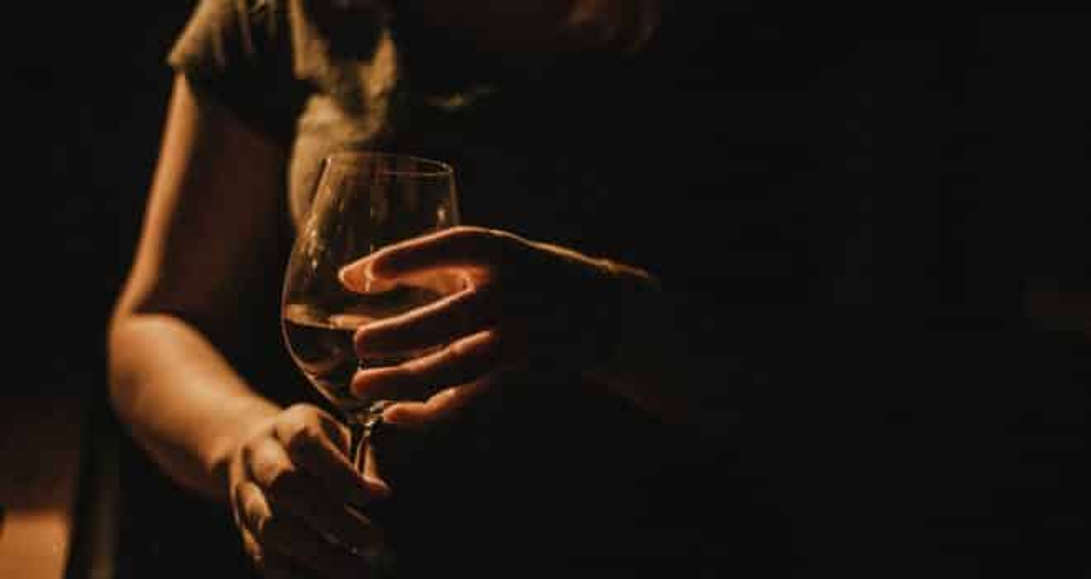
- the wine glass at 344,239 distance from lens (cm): 64.2
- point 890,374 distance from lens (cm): 91.8
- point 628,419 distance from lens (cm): 87.2
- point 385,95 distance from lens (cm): 93.4
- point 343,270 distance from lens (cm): 62.7
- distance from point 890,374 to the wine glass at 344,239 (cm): 45.1
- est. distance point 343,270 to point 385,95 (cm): 33.4
